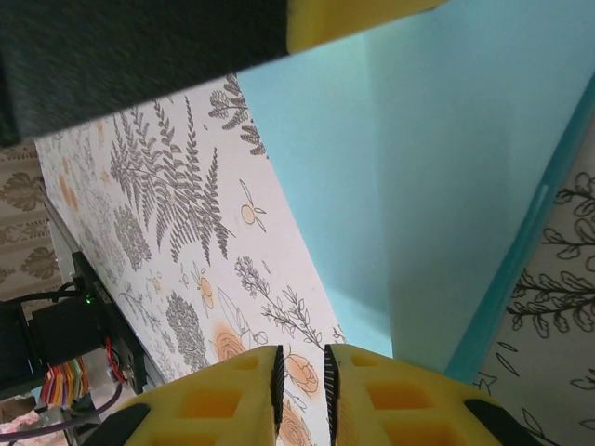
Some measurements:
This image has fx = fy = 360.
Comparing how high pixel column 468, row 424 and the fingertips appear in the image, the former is lower.
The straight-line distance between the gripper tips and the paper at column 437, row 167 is 5.7 cm.
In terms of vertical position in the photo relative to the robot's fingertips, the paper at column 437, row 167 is further up.
